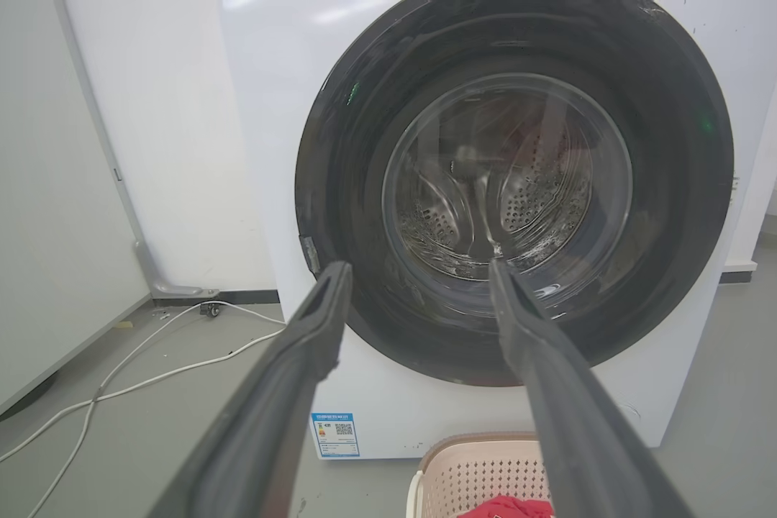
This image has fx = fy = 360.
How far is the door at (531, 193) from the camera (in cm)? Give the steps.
Actual size ≈ 48.5 cm
Opposite edges: (295, 193), (730, 193)
Size in the image = 730 - 295 = 435 px
Distance from the camera = focal length · actual size / size in the image = 360 · 48.5 / 435 = 40.1 cm
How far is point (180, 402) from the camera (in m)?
0.814
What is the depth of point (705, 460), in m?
0.613
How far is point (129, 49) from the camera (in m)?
0.868
